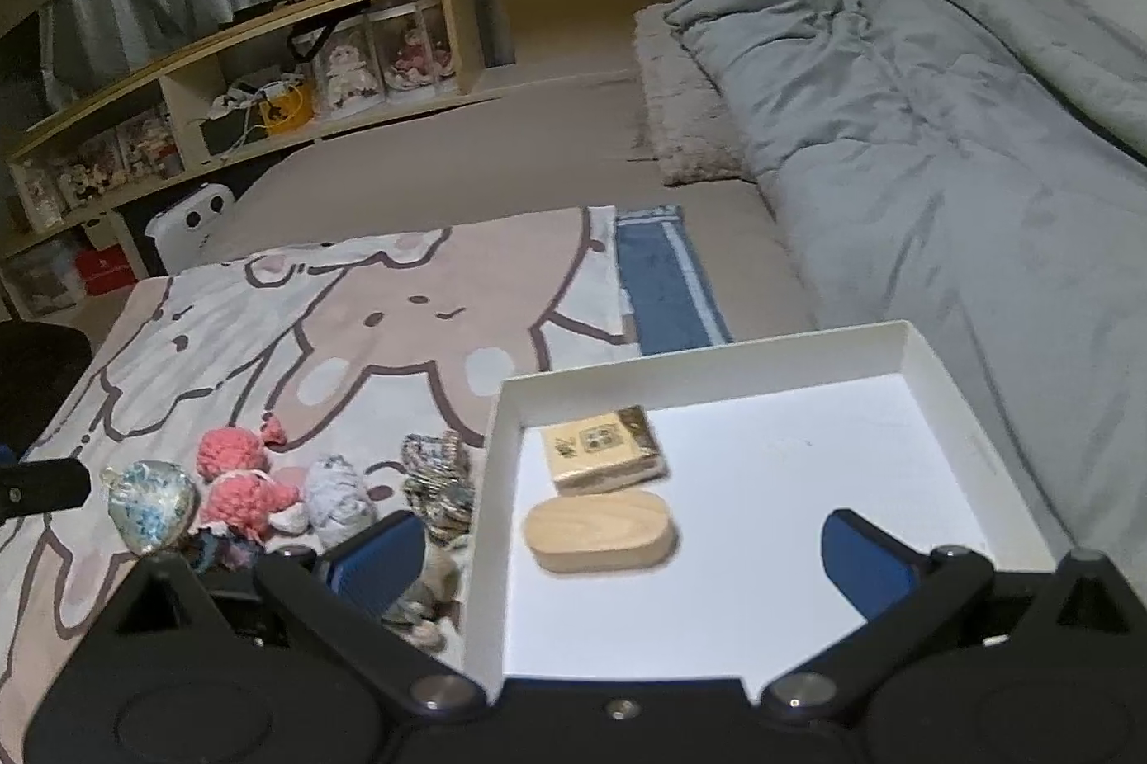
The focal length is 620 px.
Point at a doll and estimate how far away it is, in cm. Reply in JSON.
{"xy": [240, 475], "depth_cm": 39.8}
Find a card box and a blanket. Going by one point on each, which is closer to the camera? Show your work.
Card box: pixel (604, 450), depth ≈ 40.7 cm
Blanket: pixel (203, 335), depth ≈ 61.4 cm
Compare the depths: 40.7 < 61.4
Closer: card box
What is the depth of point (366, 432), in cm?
48.4
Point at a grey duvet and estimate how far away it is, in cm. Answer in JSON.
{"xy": [988, 120], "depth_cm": 50.8}
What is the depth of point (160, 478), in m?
0.405
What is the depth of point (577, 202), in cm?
79.7
